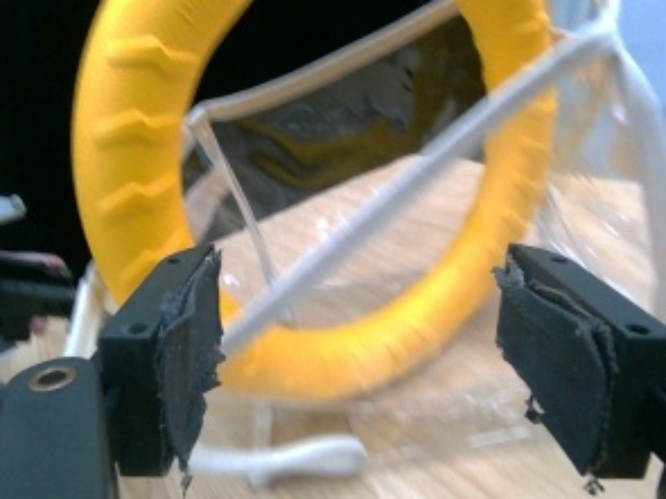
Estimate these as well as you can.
Q: Is it the case that point <159, 32> is closer to the camera than point <330, 44>?
A: Yes.
Q: Is it the case that point <513, 488> is closer to the camera than point <384, 21>?
A: Yes.
Q: Is it the case that point <425, 461> is closer to the camera than point <129, 95>?
A: No.
Q: the depth at point <592, 493> in inches? Just the number.
A: 8.5
Q: Point <592, 493> to point <330, 44>, how far in inches? Just the number.
A: 53.9
Q: Can you measure point <425, 461> to point <513, 488> in inches? Just the number.
A: 1.7
